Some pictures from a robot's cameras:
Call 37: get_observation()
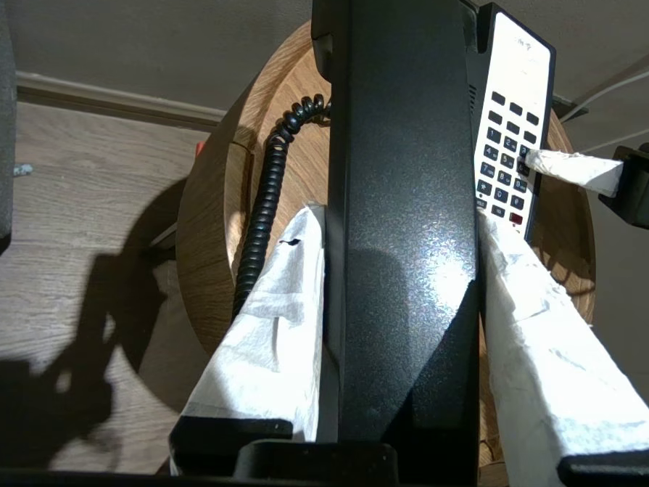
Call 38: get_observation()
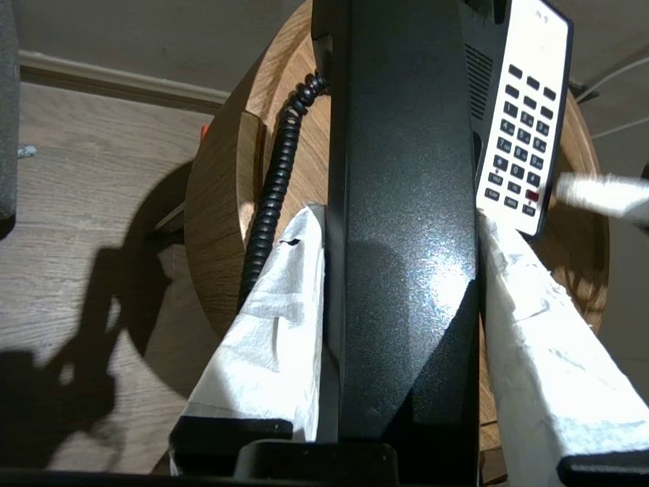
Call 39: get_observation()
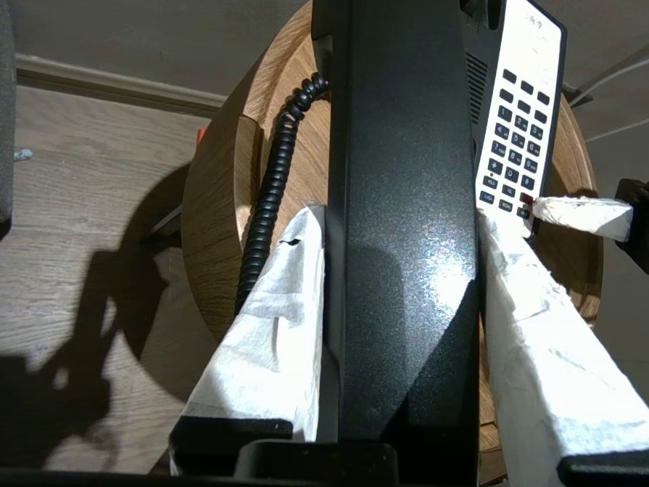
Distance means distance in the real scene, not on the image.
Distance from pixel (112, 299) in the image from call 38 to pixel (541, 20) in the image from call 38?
about 0.72 m
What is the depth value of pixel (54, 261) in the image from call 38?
about 0.75 m
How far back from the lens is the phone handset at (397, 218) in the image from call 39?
about 0.10 m
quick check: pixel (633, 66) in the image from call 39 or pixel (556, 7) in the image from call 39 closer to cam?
pixel (556, 7) in the image from call 39
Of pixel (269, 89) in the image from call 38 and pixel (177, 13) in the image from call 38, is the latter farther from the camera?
yep
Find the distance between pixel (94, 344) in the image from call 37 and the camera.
about 0.78 m
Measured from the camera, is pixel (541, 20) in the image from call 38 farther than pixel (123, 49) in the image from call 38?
nope
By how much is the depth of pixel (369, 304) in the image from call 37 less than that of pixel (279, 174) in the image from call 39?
0.21 m
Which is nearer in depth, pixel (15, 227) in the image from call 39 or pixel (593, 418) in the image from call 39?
pixel (593, 418) in the image from call 39
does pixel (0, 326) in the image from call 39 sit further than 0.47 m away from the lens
yep
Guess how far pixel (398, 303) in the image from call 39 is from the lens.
about 0.09 m
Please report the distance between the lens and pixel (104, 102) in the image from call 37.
about 0.79 m
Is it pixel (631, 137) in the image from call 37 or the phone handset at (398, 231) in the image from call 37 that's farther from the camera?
pixel (631, 137) in the image from call 37
